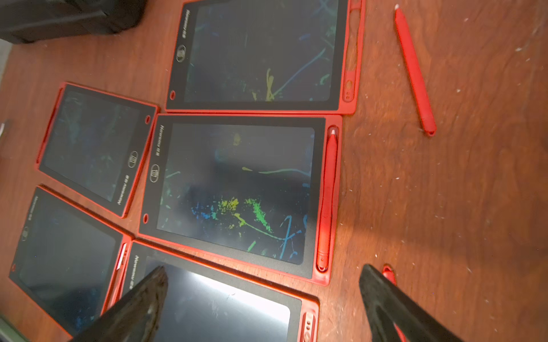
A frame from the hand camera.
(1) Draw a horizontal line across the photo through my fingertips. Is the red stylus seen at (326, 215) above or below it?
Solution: above
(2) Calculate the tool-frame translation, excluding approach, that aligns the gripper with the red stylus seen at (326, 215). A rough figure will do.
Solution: 5 cm to the right / 2 cm down
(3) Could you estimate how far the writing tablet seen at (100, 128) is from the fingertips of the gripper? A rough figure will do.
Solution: 31 cm
